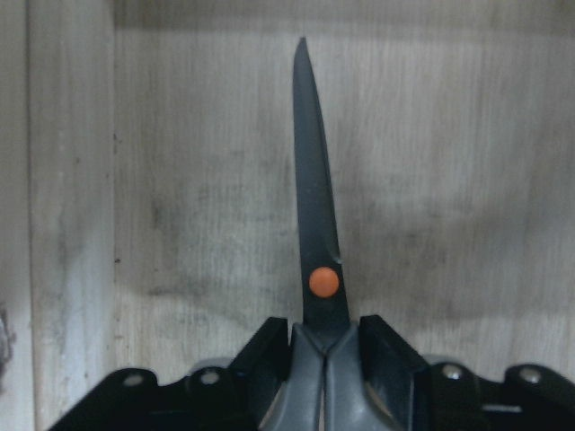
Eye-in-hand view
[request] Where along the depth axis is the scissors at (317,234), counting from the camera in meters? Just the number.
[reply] 0.145
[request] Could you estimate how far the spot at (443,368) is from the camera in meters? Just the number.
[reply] 0.102
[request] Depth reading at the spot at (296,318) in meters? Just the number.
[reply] 0.162
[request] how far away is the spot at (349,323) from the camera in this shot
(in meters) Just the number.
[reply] 0.145
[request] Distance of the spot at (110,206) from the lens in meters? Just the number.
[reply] 0.154
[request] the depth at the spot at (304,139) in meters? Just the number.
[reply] 0.147
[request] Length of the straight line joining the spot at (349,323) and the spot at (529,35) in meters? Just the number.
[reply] 0.126
